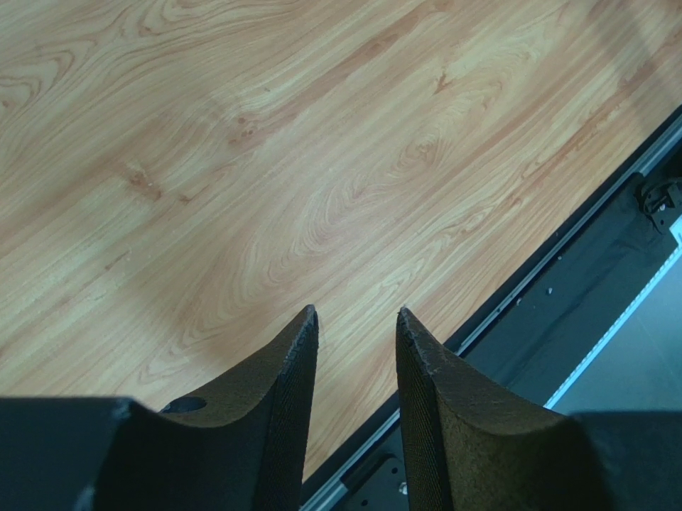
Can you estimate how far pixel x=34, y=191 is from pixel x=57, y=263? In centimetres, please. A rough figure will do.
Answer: 5 centimeters.
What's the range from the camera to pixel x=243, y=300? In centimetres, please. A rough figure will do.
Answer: 39 centimeters.
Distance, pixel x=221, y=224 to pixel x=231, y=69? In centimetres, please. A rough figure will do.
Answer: 12 centimeters.
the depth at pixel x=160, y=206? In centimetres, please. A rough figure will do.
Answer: 36 centimeters.
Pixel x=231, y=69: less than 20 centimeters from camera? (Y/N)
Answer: N.
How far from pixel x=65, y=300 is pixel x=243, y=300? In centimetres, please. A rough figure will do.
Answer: 13 centimeters.
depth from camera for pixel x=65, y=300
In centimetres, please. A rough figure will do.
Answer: 34 centimeters.
